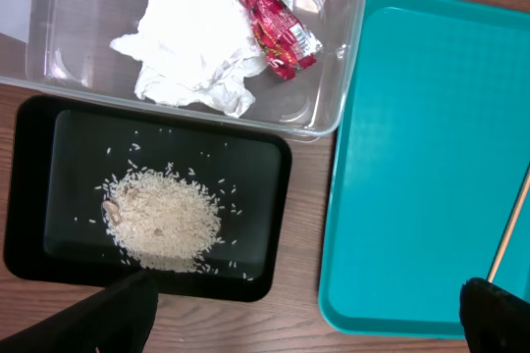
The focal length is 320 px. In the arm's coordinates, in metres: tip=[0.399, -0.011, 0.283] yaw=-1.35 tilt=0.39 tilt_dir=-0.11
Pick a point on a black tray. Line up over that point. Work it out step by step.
Black tray: at (61, 249)
Going straight down, the gripper lands at: (276, 185)
Error right in the image ~ -0.245 m
Error up in the image ~ -0.074 m
Image right, in the arm's axes = (cos(yaw), sin(yaw)) = (cos(-1.35), sin(-1.35)) = (0.219, -0.976)
Image up, in the arm's axes = (-sin(yaw), cos(yaw)) = (0.976, 0.219)
Move = error right * image right + error up * image up = -0.245 * (0.219, -0.976) + (-0.074) * (0.976, 0.219) = (-0.126, 0.223) m
Target = tip + move = (0.399, -0.011) + (-0.126, 0.223) = (0.273, 0.212) m
Distance to move = sqrt((-0.126)**2 + 0.223**2) = 0.256 m
Lined up to begin with (within 0.02 m)? 0.256 >= 0.02, so no
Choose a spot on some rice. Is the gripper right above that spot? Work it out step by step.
Rice: at (166, 229)
Going straight down, the gripper lands at: (276, 185)
Error right in the image ~ -0.128 m
Error up in the image ~ -0.052 m
Image right, in the arm's axes = (cos(yaw), sin(yaw)) = (cos(-1.35), sin(-1.35)) = (0.219, -0.976)
Image up, in the arm's axes = (-sin(yaw), cos(yaw)) = (0.976, 0.219)
Move = error right * image right + error up * image up = -0.128 * (0.219, -0.976) + (-0.052) * (0.976, 0.219) = (-0.079, 0.114) m
Target = tip + move = (0.399, -0.011) + (-0.079, 0.114) = (0.320, 0.103) m
Distance to move = sqrt((-0.079)**2 + 0.114**2) = 0.139 m
Lined up (within 0.02 m)? 0.139 >= 0.02, so no
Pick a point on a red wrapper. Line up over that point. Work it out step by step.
Red wrapper: at (291, 44)
Going straight down, the gripper lands at: (276, 185)
Error right in the image ~ 0.013 m
Error up in the image ~ 0.155 m
Image right, in the arm's axes = (cos(yaw), sin(yaw)) = (cos(-1.35), sin(-1.35)) = (0.219, -0.976)
Image up, in the arm's axes = (-sin(yaw), cos(yaw)) = (0.976, 0.219)
Move = error right * image right + error up * image up = 0.013 * (0.219, -0.976) + 0.155 * (0.976, 0.219) = (0.154, 0.021) m
Target = tip + move = (0.399, -0.011) + (0.154, 0.021) = (0.553, 0.010) m
Distance to move = sqrt(0.154**2 + 0.021**2) = 0.155 m
Lined up to begin with (within 0.02 m)? 0.155 >= 0.02, so no
